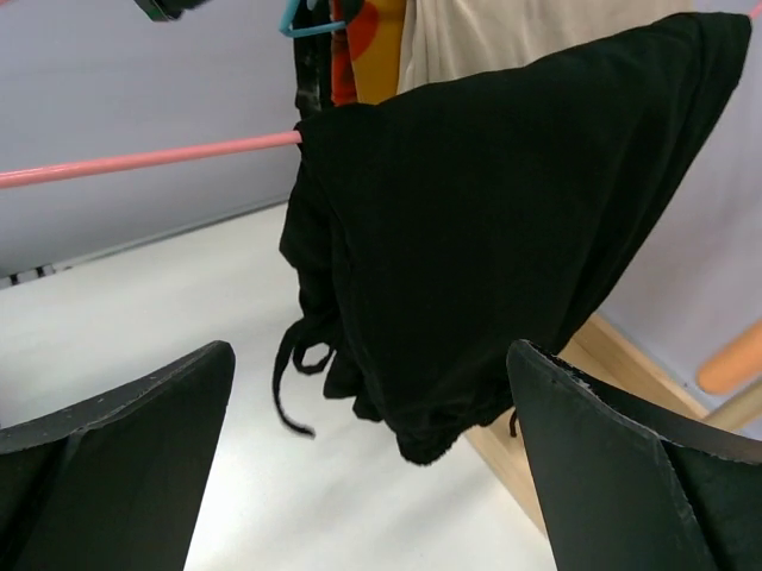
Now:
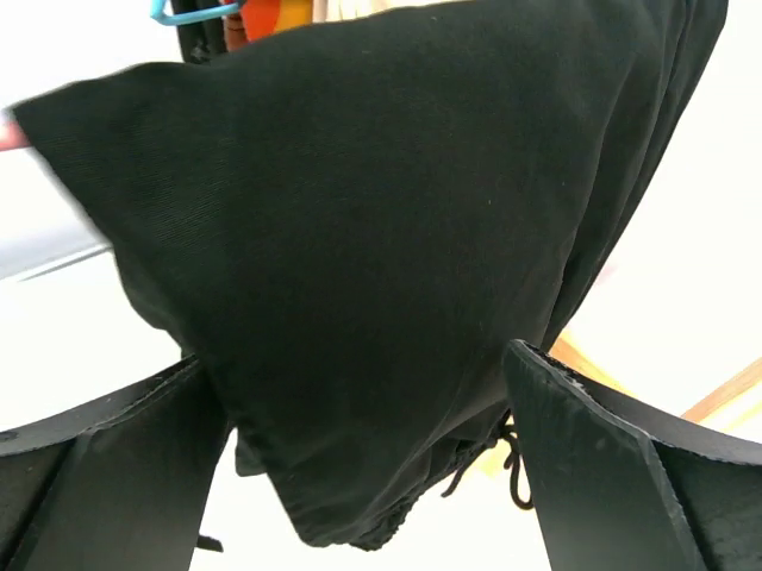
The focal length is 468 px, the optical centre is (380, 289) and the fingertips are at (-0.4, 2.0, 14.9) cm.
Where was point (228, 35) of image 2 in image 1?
[333, 46]
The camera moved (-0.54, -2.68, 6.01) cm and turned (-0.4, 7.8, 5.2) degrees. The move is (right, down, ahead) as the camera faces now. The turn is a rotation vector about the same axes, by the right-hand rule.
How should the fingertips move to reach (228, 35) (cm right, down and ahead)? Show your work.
Match in image 1: (333, 46)
Lens distortion: small, but the parallax is too slight for a reliable depth
Depth: about 28.9 cm
Right of the camera: about -9.6 cm
Down from the camera: about -15.9 cm
Offset = (right, down, depth) - fingertips = (-9.6, -15.9, 28.9) - (-0.4, 2.0, 14.9) = (-9.2, -17.9, 14.0) cm
Is that point where the fingertips would close? no
